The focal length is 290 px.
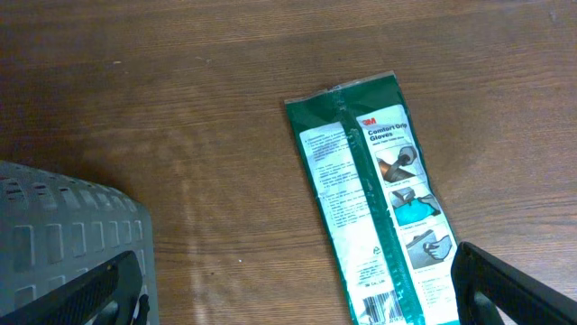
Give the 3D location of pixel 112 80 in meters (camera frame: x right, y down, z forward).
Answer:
(-0.241, -0.111, 0.393)

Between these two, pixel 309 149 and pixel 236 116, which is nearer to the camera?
pixel 309 149

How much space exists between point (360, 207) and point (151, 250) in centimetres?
24.9

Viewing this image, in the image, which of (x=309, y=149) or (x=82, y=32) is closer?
(x=309, y=149)

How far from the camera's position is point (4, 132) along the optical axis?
1.291 feet

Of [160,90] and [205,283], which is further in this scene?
[160,90]

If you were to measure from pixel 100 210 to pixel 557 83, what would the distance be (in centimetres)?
51.6

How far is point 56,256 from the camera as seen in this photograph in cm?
19.2

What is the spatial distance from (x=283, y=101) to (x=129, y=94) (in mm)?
208

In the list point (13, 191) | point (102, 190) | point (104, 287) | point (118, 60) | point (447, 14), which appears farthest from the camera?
point (118, 60)

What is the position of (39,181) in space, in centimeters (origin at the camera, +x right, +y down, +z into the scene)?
(-17.7, 1.3, 20.4)

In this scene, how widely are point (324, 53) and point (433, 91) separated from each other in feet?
0.471

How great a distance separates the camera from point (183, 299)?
0.345 m

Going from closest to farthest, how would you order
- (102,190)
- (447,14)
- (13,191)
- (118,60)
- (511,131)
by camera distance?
(13,191), (102,190), (511,131), (447,14), (118,60)

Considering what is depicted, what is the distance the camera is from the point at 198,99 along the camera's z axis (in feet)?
1.247

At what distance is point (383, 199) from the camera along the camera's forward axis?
1.082 feet

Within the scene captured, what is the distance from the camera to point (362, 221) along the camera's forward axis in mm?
330

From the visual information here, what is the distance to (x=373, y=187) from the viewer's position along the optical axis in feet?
1.092

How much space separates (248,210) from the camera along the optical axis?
355 millimetres

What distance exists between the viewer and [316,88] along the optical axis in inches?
14.58

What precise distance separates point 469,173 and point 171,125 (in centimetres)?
37.1

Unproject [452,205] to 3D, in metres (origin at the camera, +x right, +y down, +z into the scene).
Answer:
(0.189, 0.049, 0.338)

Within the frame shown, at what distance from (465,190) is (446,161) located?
40mm
